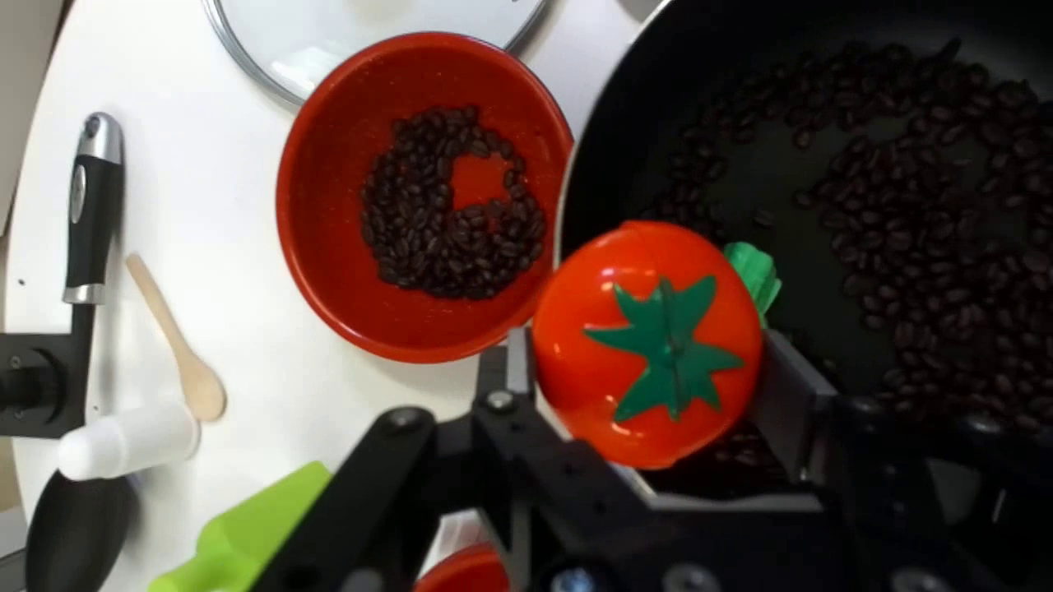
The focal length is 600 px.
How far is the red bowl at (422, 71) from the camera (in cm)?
29.3
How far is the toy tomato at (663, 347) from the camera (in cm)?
14.7
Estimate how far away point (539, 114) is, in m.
0.290
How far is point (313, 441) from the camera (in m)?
0.392
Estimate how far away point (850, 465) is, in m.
0.097
